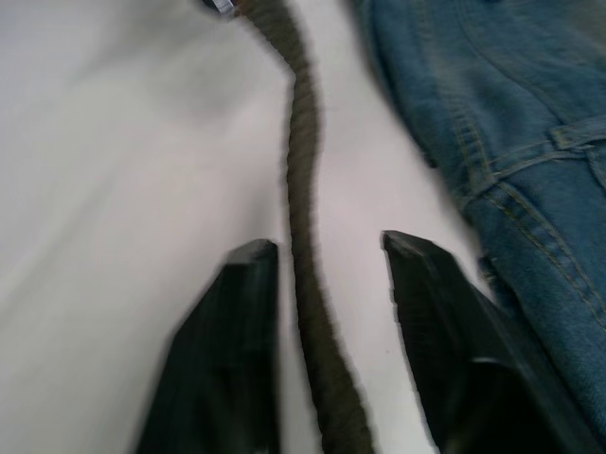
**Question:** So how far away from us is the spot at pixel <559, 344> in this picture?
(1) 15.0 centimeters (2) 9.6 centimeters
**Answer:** 1

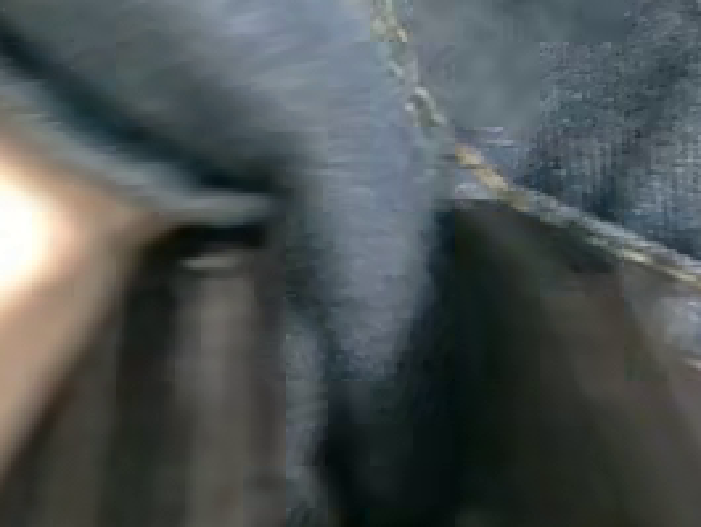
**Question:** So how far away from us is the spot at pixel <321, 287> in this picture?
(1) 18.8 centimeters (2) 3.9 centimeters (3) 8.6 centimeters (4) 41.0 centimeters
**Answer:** 3

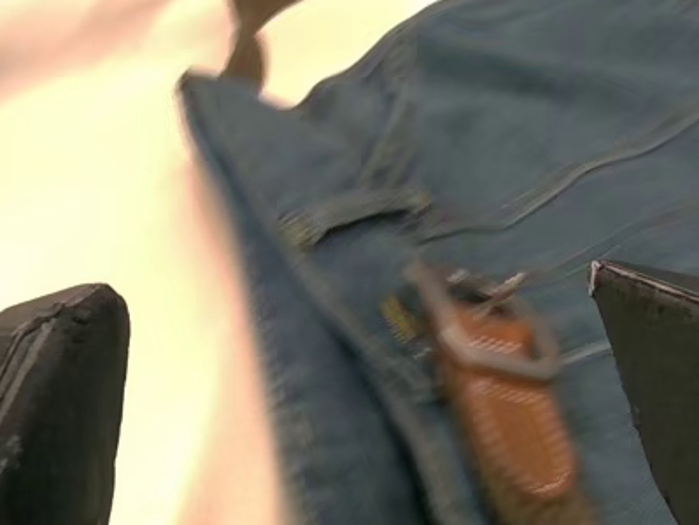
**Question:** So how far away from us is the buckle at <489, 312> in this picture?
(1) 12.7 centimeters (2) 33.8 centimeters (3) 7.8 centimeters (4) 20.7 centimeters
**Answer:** 4

